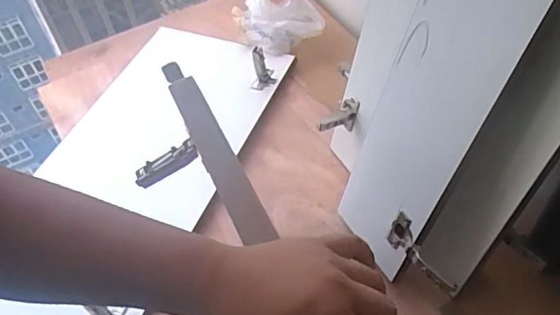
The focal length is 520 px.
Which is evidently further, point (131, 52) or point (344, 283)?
point (131, 52)

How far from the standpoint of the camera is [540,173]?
0.550 metres

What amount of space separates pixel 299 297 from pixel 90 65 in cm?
96.7

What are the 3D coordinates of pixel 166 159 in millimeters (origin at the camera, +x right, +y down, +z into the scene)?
(-114, 3, 542)

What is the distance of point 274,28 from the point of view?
1.064 meters

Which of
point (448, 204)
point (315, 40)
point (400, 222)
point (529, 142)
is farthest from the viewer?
point (315, 40)

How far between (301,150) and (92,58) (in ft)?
1.799

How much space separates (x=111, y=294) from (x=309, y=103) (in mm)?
692

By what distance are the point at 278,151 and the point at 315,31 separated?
1.004 feet

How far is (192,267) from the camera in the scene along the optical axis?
366 millimetres

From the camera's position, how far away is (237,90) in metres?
1.087

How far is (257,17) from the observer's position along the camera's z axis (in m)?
1.077

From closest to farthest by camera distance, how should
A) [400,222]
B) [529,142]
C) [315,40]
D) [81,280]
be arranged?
[81,280] → [529,142] → [400,222] → [315,40]

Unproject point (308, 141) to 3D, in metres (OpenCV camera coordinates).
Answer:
(0.052, -0.027, 0.947)

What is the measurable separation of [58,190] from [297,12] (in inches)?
31.34

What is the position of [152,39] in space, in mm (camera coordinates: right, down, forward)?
(-260, -240, 1114)

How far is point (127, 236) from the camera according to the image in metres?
0.384

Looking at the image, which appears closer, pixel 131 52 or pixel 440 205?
pixel 440 205

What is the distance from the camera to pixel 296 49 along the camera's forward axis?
109.1 centimetres

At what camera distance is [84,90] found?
1105 mm

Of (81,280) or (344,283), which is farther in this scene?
(81,280)

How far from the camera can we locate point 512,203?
0.583 metres

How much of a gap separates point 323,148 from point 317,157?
2.0 cm
